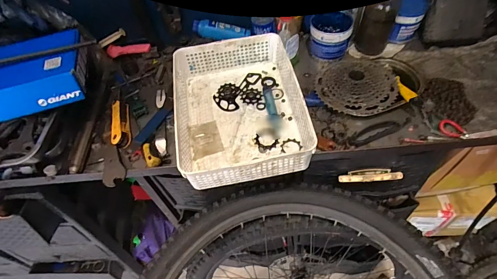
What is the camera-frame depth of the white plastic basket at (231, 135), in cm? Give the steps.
Edges: (243, 37), (243, 182)
Actual size across the view ≈ 30.5 cm
Size in the image = 182 − 37 = 145 px
Focal length ≈ 310 px
Distance from the camera = focal length × actual size / size in the image = 310 × 30.5 / 145 = 65.2 cm
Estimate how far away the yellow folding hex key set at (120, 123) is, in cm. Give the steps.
Edges: (119, 100), (119, 147)
Actual size across the view ≈ 10.8 cm
Size in the image = 147 − 100 = 47 px
Distance from the camera = focal length × actual size / size in the image = 310 × 10.8 / 47 = 71.2 cm
